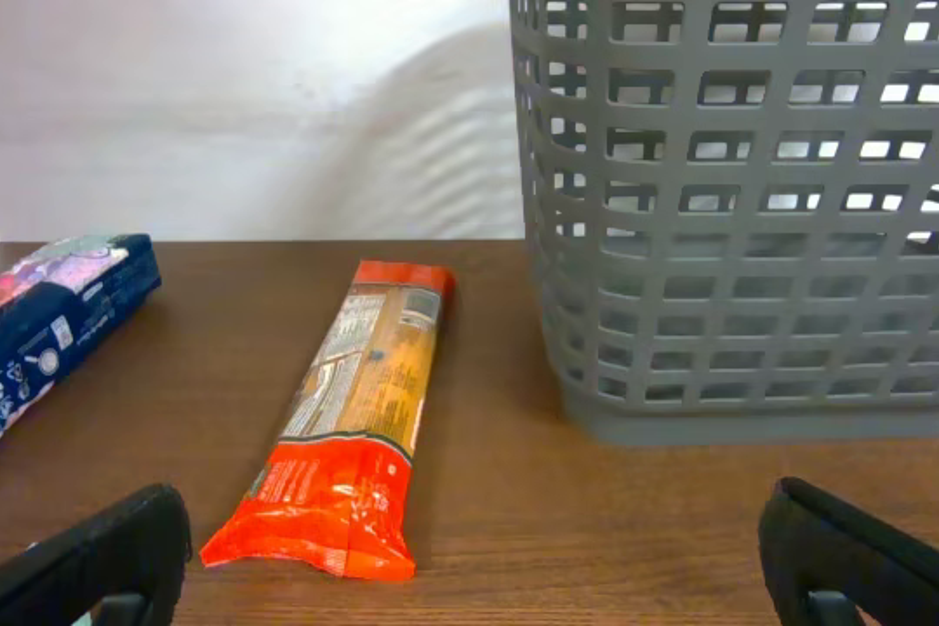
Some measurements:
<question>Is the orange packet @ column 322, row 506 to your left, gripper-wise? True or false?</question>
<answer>true</answer>
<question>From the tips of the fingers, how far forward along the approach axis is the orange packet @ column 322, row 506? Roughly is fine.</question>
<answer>0.13 m</answer>
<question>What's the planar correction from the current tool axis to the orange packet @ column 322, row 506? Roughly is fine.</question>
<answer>left: 0.08 m, down: 0.13 m</answer>
